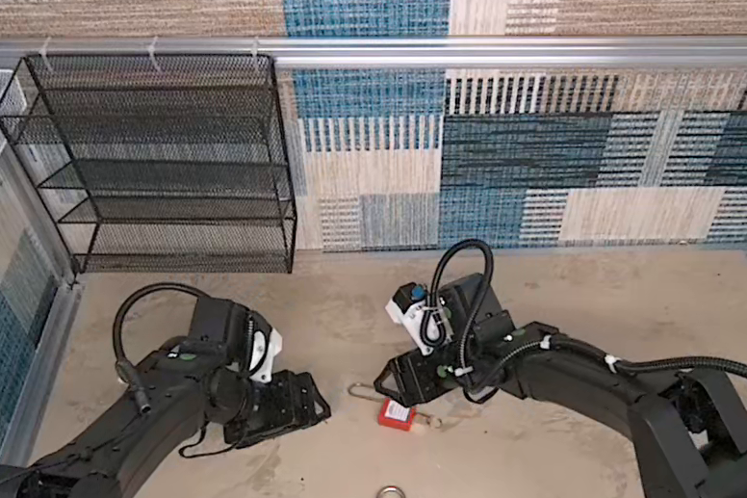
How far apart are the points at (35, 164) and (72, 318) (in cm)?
24.4
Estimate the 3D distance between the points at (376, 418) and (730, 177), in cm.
69.9
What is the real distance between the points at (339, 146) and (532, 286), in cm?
38.5
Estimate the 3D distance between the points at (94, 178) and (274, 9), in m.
0.400
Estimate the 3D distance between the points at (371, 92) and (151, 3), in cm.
31.2
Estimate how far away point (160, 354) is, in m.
0.698
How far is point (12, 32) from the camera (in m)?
0.955
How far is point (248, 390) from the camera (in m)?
0.798
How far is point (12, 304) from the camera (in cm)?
110.3
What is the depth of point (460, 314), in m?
0.847
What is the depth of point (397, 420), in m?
1.006
